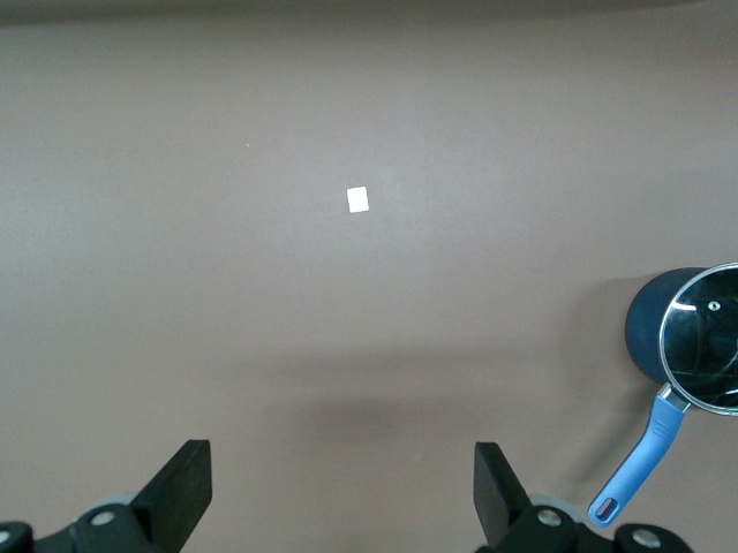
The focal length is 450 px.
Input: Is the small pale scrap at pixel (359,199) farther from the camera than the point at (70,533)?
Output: yes
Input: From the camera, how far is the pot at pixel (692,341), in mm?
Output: ~523 mm
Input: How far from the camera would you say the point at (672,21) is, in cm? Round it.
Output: ~55 cm
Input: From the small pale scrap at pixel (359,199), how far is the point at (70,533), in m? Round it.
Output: ~0.51 m
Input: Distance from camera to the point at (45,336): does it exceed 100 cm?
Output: no
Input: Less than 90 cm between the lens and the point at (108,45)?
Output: yes
